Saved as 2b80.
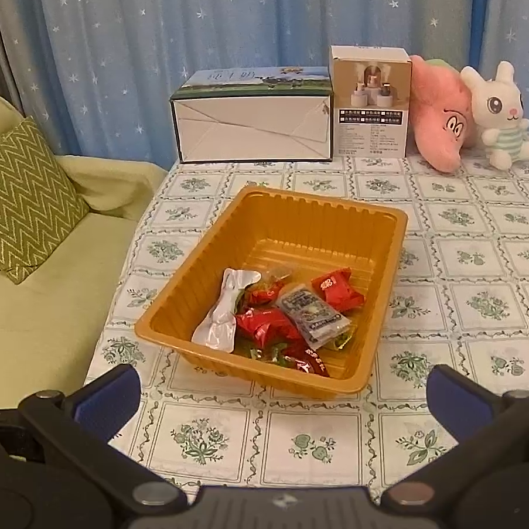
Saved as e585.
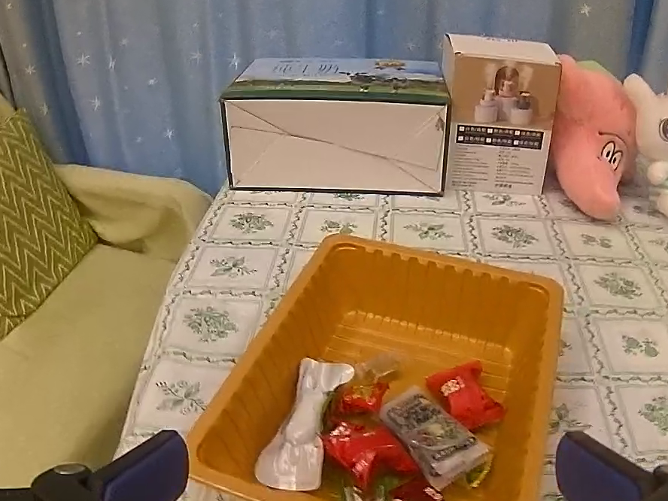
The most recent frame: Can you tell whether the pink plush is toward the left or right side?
Right.
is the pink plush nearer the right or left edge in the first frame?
Right.
